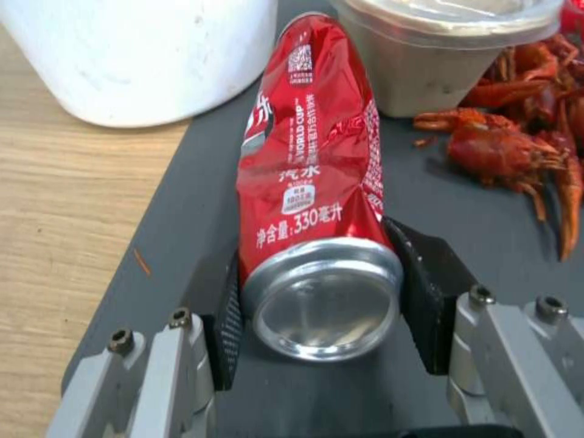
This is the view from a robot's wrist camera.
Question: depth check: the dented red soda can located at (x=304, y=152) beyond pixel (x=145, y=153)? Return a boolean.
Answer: false

